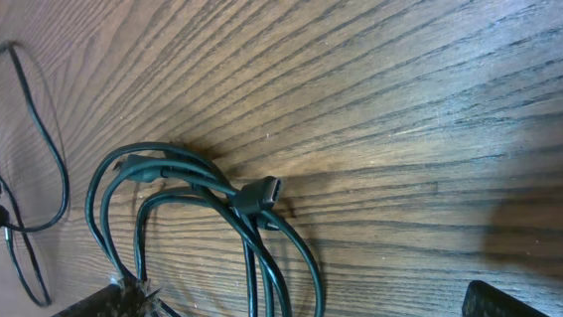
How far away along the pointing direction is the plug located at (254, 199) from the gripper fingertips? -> 2.0 in
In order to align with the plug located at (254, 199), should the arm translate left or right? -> left
